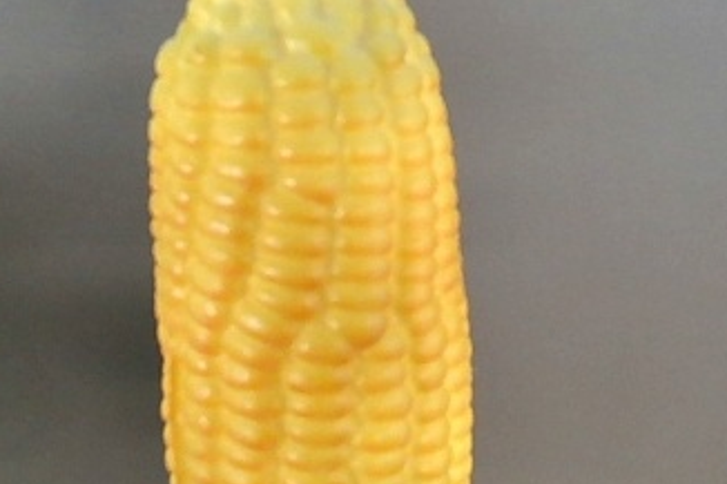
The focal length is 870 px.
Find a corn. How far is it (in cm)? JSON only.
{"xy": [313, 324], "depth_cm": 11.5}
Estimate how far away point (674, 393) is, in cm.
38.4
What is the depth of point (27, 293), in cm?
40.4
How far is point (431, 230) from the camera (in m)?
0.123
